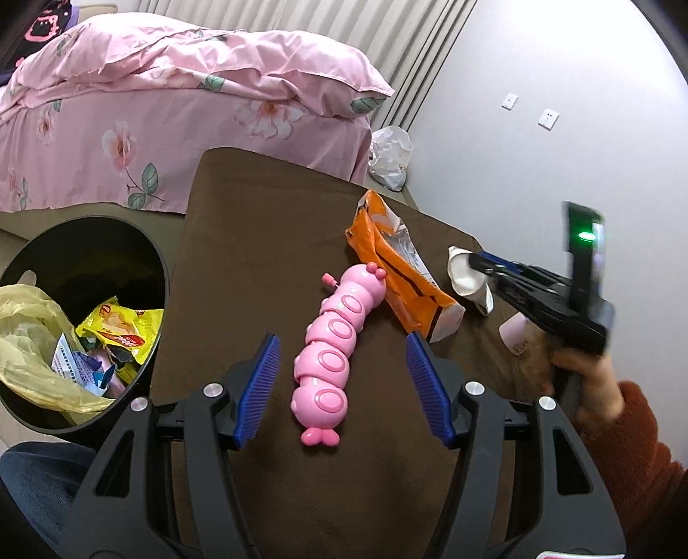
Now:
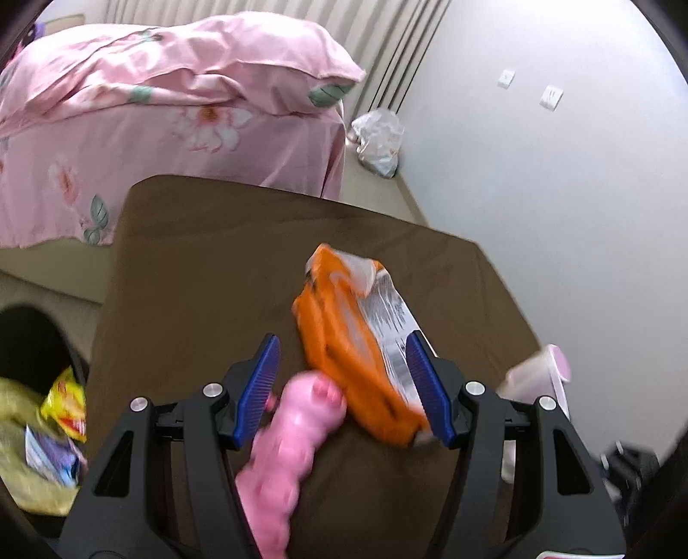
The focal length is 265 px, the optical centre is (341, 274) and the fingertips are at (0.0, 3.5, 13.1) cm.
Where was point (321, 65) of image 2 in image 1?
[362, 82]
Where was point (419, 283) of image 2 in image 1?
[426, 250]
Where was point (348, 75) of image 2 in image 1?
[383, 91]
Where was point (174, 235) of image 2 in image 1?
[251, 185]
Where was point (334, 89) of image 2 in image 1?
[370, 101]
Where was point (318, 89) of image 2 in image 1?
[358, 99]
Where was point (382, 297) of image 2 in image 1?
[400, 245]
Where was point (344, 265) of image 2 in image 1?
[384, 206]
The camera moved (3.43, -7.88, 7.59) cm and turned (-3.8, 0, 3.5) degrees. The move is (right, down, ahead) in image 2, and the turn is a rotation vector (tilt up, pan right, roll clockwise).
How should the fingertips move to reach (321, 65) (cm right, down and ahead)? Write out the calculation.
Match in image 1: (362, 82)
Lens distortion: too large to triangulate
Depth ~ 21.1 cm
Right of the camera ~ -2.0 cm
Down from the camera ~ -21.7 cm
Offset = (right, down, depth) - fingertips = (-2.0, -21.7, 21.1) - (0.0, 3.5, 13.1) = (-2.0, -25.2, 8.0) cm
Between the fingers? no
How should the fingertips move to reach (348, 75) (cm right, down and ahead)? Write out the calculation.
Match in image 1: (383, 91)
Lens distortion: too large to triangulate
Depth ~ 20.5 cm
Right of the camera ~ 0.8 cm
Down from the camera ~ -19.5 cm
Offset = (right, down, depth) - fingertips = (0.8, -19.5, 20.5) - (0.0, 3.5, 13.1) = (0.8, -23.0, 7.4) cm
Between the fingers? no
